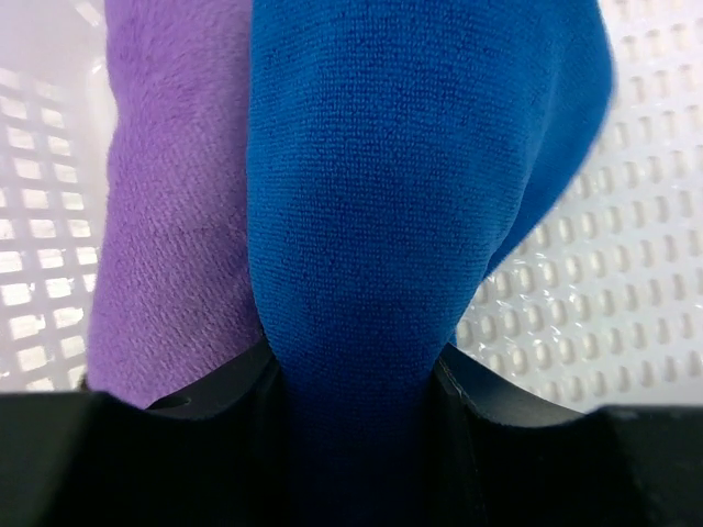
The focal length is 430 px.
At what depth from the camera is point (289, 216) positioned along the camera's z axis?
86 millimetres

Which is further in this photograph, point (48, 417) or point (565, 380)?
point (565, 380)

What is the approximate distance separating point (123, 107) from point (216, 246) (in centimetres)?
5.5

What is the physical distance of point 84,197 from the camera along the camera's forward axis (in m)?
0.180

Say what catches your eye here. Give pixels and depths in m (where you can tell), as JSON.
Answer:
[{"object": "white mesh basket", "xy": [615, 307]}, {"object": "purple towel", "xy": [176, 220], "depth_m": 0.120}, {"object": "blue towel", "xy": [417, 165], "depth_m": 0.082}]

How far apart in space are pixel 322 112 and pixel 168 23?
0.076 metres

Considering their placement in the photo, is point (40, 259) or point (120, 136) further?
point (40, 259)

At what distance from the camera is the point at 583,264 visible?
0.565 feet

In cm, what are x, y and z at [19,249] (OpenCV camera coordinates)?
(-14.4, -0.9, 18.1)

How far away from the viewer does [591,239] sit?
172 mm

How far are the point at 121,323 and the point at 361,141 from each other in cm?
9.2

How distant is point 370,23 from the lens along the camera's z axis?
78 mm

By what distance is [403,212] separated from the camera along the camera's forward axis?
0.275 feet

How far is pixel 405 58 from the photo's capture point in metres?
0.078

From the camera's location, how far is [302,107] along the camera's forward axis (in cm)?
8.4

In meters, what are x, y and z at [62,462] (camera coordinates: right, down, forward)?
(-0.022, 0.014, 0.031)

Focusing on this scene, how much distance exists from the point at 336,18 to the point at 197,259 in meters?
0.074

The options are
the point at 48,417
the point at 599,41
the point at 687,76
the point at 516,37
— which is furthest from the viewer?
the point at 687,76
